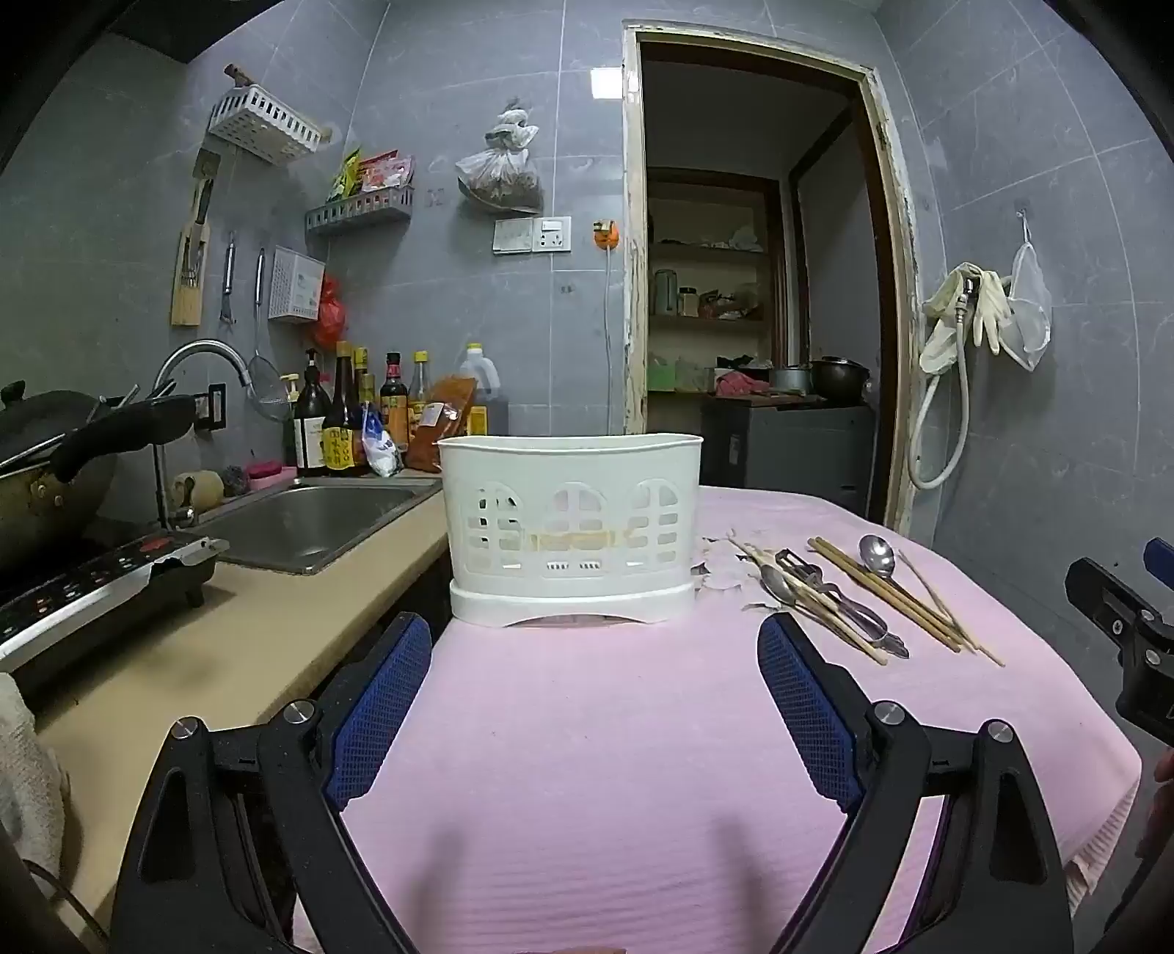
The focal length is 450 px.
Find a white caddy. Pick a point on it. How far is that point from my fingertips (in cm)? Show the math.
Where the fingertips would meet: pixel (588, 613), depth ≈ 13.1 cm
White caddy: pixel (573, 528), depth ≈ 29.6 cm
Forward = object depth - fingertip depth = 29.6 - 13.1 = 16.5 cm
Right of the fingertips ≈ -1.0 cm
Down from the fingertips ≈ -1.3 cm
Distance = √(forward² + right² + down²) = √(16.5² + (-1.0)² + (-1.3)²) = 16.6 cm
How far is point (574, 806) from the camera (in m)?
0.153
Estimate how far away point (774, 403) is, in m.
1.302
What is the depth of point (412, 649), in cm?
9.8
